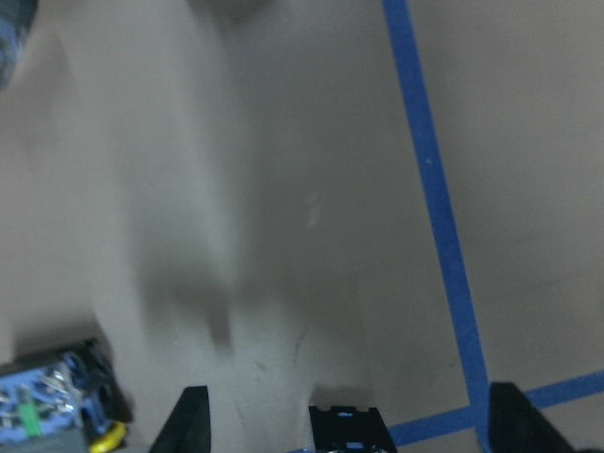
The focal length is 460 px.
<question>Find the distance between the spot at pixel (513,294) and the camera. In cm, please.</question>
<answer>19.3 cm.</answer>
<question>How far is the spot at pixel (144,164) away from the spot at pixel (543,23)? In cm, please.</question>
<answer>17.1 cm.</answer>
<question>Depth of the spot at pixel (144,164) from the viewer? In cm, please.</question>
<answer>18.0 cm.</answer>
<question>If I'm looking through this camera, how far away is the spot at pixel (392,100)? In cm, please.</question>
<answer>18.4 cm.</answer>
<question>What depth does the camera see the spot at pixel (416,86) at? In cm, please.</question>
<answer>18.5 cm.</answer>
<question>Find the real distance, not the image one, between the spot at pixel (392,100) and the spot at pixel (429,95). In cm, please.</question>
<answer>1.6 cm.</answer>
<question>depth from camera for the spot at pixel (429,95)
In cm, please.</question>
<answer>18.5 cm.</answer>
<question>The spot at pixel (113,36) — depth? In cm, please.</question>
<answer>17.7 cm.</answer>
